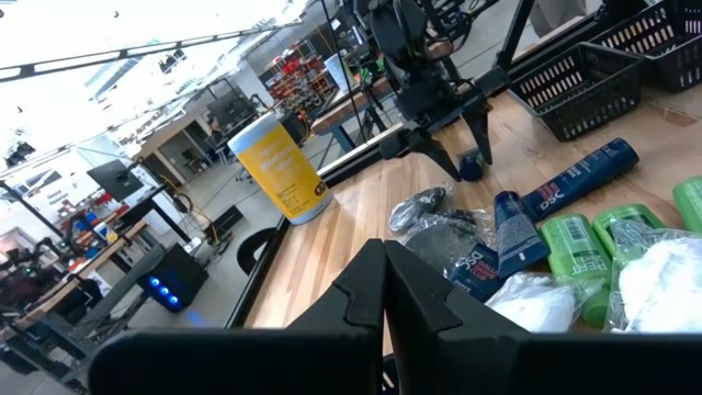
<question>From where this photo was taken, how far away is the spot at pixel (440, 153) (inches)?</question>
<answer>I'd estimate 18.6 inches.</answer>
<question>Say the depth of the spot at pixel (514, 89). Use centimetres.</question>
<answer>The depth is 53.2 centimetres.</answer>
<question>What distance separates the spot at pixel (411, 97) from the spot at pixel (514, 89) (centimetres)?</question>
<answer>It's about 21.0 centimetres.</answer>
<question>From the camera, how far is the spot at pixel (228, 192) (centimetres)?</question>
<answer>Approximately 524.2 centimetres.</answer>
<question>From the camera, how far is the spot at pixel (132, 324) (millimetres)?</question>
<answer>Looks like 3828 millimetres.</answer>
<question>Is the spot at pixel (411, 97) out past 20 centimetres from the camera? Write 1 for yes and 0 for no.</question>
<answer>1</answer>
